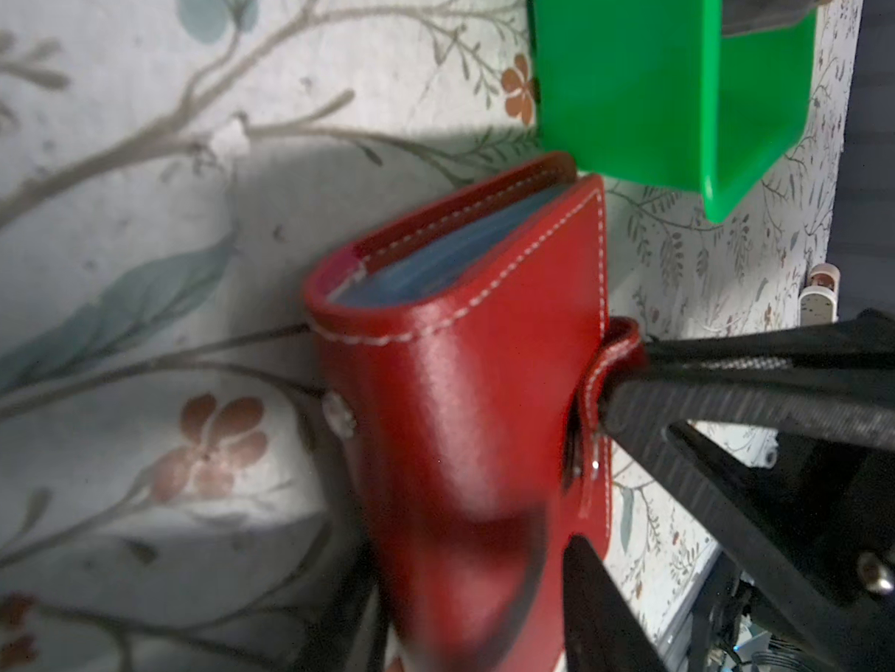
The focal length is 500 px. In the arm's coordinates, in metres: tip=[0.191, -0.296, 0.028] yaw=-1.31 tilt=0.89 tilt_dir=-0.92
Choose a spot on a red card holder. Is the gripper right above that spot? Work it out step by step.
Red card holder: pixel (467, 376)
Spot straight below the gripper: (470, 571)
Offset right in the image ~ -0.012 m
Offset up in the image ~ 0.041 m
Image right, in the arm's axes = (cos(yaw), sin(yaw)) = (cos(-1.31), sin(-1.31)) = (0.258, -0.966)
Image up, in the arm's axes = (-sin(yaw), cos(yaw)) = (0.966, 0.258)
Move = offset right * image right + offset up * image up = -0.012 * (0.258, -0.966) + 0.041 * (0.966, 0.258) = (0.037, 0.022) m
Goal = tip + move = (0.191, -0.296) + (0.037, 0.022) = (0.228, -0.274) m
Distance to move = sqrt(0.037**2 + 0.022**2) = 0.043 m
Lined up (within 0.02 m)? 0.043 >= 0.02, so no
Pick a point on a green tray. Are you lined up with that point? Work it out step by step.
Green tray: pixel (673, 105)
Spot straight below the gripper: (470, 571)
Offset right in the image ~ 0.027 m
Offset up in the image ~ 0.080 m
Image right, in the arm's axes = (cos(yaw), sin(yaw)) = (cos(-1.31), sin(-1.31)) = (0.258, -0.966)
Image up, in the arm's axes = (-sin(yaw), cos(yaw)) = (0.966, 0.258)
Move = offset right * image right + offset up * image up = 0.027 * (0.258, -0.966) + 0.080 * (0.966, 0.258) = (0.084, -0.005) m
Goal = tip + move = (0.191, -0.296) + (0.084, -0.005) = (0.275, -0.301) m
Distance to move = sqrt(0.084**2 + (-0.005)**2) = 0.084 m
Lined up (within 0.02 m)? 0.084 >= 0.02, so no
